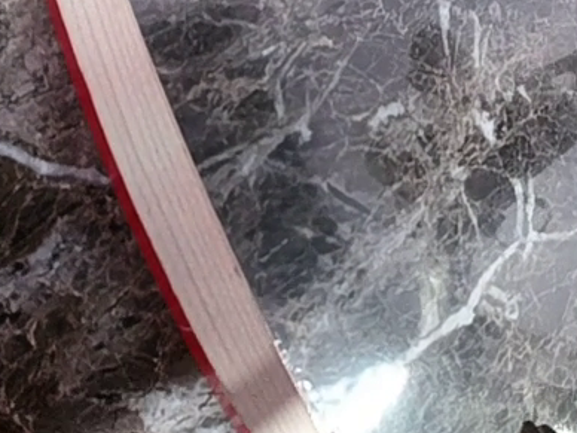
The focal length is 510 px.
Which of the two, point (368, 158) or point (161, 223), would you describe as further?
point (368, 158)

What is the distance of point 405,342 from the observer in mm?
157

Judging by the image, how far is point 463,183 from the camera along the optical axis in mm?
171

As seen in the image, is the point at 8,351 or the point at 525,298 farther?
the point at 525,298

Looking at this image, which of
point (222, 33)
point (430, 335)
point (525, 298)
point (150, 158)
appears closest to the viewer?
point (150, 158)

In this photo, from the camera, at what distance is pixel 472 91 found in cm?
17.7

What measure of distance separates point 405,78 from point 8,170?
12.4 cm

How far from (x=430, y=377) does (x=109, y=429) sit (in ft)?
0.336

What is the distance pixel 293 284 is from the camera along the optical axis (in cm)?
14.1

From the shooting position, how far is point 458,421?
6.51 inches

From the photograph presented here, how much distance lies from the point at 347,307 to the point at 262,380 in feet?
0.139

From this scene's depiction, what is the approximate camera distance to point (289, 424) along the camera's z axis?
0.386 ft

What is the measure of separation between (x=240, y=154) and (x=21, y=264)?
6.4 cm

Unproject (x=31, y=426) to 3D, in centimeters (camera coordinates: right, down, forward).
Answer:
(-6.4, 5.2, 10.8)

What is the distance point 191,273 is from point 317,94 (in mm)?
69

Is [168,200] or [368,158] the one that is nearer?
[168,200]

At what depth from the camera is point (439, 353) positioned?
163 mm

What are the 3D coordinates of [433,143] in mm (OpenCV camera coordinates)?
(49, -24, 166)

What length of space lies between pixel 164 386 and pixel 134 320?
0.061 ft

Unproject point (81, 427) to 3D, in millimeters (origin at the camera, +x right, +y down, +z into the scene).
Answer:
(-52, 53, 113)

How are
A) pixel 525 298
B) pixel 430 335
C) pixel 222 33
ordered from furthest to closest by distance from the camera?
pixel 525 298 > pixel 430 335 > pixel 222 33

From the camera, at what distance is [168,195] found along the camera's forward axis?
107mm

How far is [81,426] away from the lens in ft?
0.373
